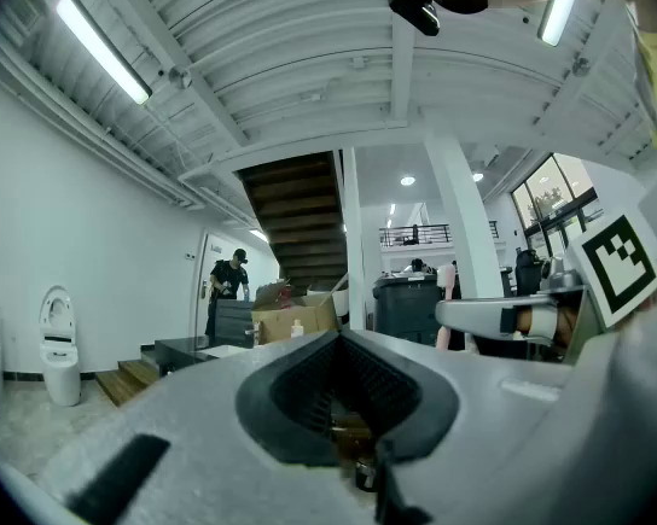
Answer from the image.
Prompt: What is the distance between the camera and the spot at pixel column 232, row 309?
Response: about 5.3 ft

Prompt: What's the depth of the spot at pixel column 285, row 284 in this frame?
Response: about 5.6 ft

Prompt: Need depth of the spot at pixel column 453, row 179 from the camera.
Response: about 3.9 ft

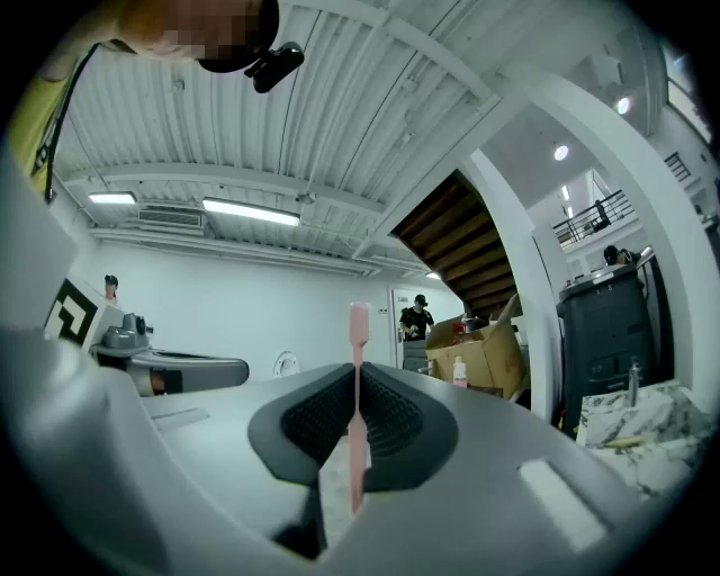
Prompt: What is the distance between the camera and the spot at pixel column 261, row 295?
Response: about 8.9 ft

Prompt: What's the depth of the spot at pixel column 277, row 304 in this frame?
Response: about 9.2 ft

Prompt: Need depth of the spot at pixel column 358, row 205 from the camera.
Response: about 6.5 ft

